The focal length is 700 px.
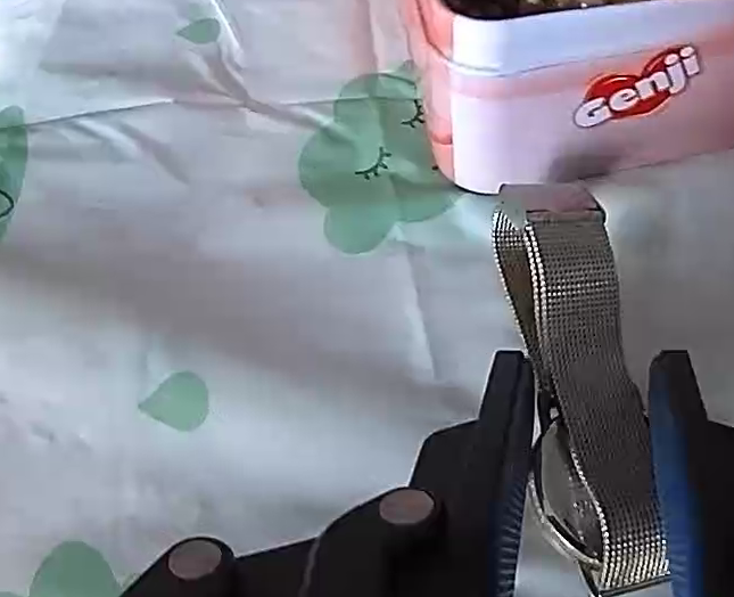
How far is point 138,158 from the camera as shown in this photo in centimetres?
16.5

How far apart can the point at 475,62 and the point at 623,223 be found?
0.169 feet

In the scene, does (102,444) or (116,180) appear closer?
(102,444)

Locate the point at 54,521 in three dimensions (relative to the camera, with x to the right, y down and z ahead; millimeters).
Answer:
(-61, 42, 118)

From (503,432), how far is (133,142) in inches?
4.73

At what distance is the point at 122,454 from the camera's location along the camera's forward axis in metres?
0.125

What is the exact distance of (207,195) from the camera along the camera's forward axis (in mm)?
160

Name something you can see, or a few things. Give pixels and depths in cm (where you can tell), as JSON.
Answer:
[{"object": "pink Genji tin", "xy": [693, 91], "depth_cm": 13.6}, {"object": "silver mesh-band watch", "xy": [579, 319]}]

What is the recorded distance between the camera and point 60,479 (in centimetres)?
12.2

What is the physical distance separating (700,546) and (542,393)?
0.051 meters

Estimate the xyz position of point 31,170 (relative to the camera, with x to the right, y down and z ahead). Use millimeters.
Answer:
(-87, -27, 161)

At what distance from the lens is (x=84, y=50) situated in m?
0.188

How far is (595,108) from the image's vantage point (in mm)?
138

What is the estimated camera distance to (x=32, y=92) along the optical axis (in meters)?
0.179

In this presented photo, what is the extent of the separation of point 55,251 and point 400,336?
0.080 meters

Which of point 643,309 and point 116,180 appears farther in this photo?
point 116,180

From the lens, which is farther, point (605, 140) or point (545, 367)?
point (605, 140)

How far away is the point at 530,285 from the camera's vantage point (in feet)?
0.410
